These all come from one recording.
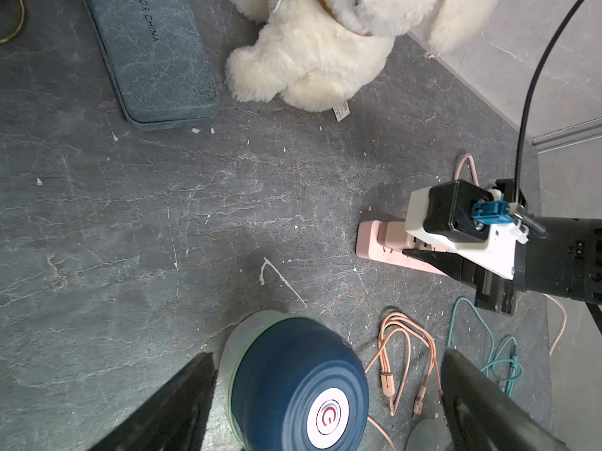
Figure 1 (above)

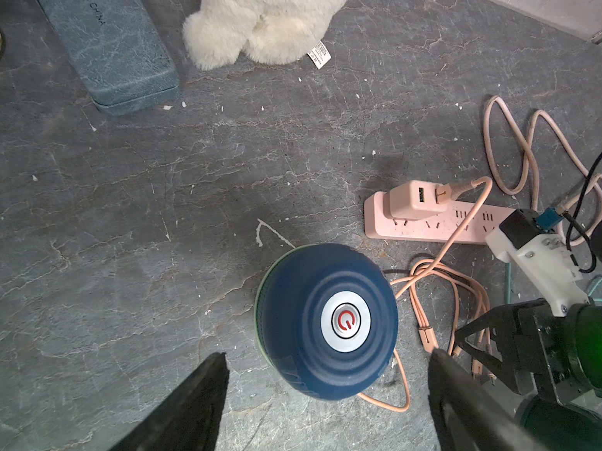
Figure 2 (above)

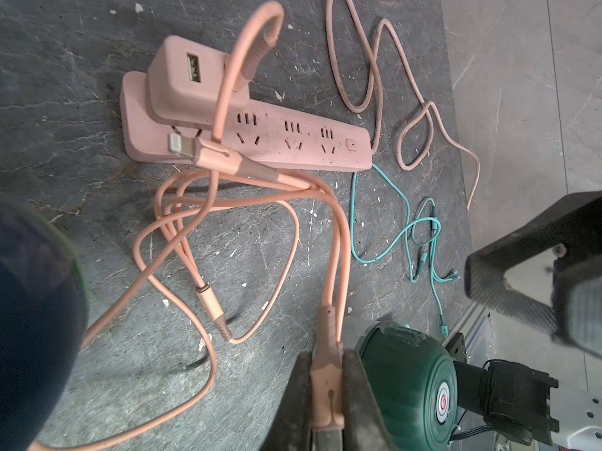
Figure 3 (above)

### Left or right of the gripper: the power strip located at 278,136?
left

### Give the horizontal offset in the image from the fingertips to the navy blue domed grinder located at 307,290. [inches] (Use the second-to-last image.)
0.4 to the left

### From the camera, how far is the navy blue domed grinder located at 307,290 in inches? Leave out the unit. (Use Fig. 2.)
5.4

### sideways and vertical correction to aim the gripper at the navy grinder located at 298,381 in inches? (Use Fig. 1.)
0.6 to the left / 2.1 down

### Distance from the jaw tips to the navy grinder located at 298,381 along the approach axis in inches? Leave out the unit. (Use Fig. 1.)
1.2

